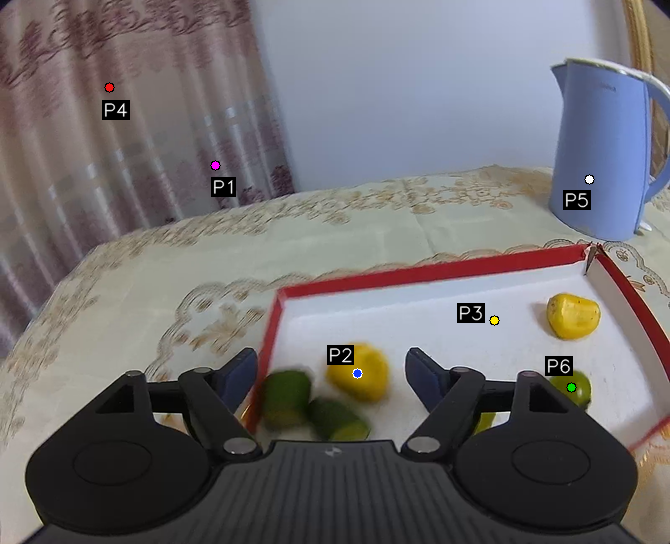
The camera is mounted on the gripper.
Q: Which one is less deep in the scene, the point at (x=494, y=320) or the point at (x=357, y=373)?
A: point at (x=357, y=373)
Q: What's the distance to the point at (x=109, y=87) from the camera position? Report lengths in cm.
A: 57.9
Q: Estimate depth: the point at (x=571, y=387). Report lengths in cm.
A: 14.2
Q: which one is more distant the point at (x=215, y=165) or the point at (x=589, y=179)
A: point at (x=215, y=165)
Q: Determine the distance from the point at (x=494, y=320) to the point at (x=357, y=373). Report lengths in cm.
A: 12.7
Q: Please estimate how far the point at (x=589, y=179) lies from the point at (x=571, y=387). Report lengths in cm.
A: 29.0
